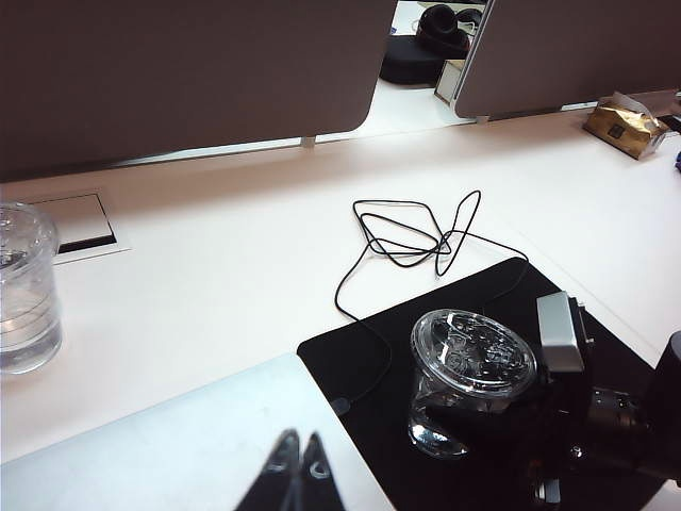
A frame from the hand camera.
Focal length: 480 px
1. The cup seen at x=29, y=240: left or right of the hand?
left
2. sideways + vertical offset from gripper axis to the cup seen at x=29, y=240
23.1 cm left and 8.5 cm down
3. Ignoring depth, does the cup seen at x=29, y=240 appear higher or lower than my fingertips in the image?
higher
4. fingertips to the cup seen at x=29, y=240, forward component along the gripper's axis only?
25.5 cm
